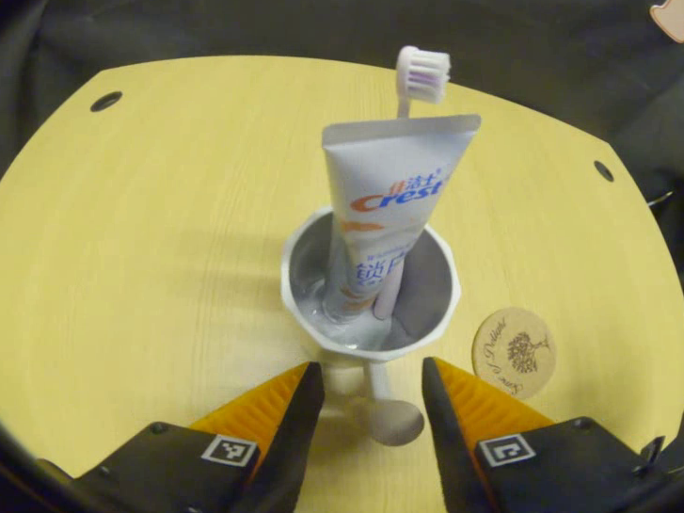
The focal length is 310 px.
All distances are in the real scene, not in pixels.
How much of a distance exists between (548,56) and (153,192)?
646 millimetres

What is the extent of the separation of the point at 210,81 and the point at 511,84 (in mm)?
530

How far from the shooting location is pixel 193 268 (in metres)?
0.23

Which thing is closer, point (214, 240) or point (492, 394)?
point (492, 394)

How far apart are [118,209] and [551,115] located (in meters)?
0.75

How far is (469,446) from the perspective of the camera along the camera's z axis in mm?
72

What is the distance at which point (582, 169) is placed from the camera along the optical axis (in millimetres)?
395

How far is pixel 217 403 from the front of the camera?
7.36 inches

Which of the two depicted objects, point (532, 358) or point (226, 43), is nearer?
point (532, 358)

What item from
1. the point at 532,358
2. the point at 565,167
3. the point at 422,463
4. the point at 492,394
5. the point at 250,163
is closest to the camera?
the point at 492,394

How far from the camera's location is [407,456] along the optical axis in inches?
7.21

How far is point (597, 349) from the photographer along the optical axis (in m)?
0.24

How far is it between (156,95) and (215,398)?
0.48 meters

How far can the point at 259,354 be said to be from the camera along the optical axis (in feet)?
0.69

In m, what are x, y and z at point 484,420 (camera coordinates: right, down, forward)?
(0.049, 0.069, 0.086)

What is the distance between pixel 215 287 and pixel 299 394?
0.468 feet

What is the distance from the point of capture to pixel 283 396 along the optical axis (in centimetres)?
11.8

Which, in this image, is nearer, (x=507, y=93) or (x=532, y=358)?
(x=532, y=358)

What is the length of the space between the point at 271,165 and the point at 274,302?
165 mm

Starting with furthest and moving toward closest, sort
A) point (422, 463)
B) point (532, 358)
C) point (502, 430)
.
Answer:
point (532, 358)
point (422, 463)
point (502, 430)

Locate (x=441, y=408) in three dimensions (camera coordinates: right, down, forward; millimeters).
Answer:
(39, 72, 104)

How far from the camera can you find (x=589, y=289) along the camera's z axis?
278mm

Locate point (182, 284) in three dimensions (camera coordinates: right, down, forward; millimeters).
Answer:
(-134, 28, 226)
